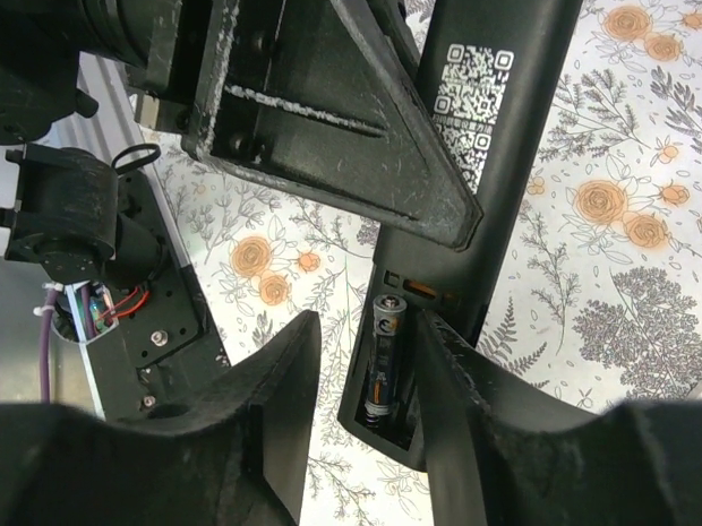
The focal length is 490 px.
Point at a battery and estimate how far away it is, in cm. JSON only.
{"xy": [390, 305], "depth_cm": 15.0}
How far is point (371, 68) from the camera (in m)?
0.136
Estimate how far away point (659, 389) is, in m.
0.345
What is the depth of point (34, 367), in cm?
45.9
